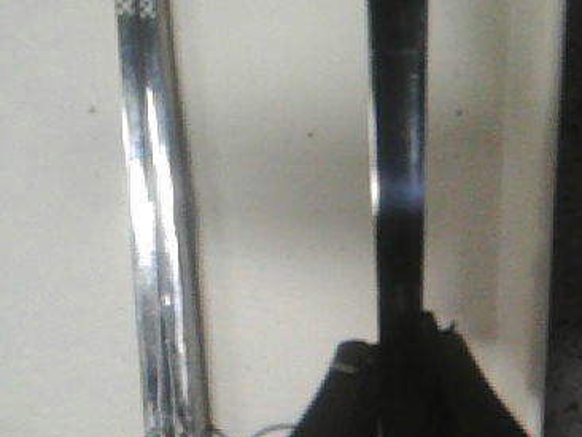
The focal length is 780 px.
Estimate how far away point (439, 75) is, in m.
0.145
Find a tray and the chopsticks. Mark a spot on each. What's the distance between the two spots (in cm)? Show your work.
Tray: at (15, 61), depth ≈ 15.4 cm
Chopsticks: at (148, 221), depth ≈ 15.9 cm
Offset in the image plane ≈ 4.0 cm
Depth offset = 15.9 − 15.4 = 0.5 cm
Straight-line distance = √(offset in the image plane² + depth offset²) = √(4.0² + 0.5²) = 4.0 cm
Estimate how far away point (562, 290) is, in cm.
15.4
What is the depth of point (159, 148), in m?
0.155
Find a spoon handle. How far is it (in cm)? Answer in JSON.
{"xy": [398, 126], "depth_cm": 9.3}
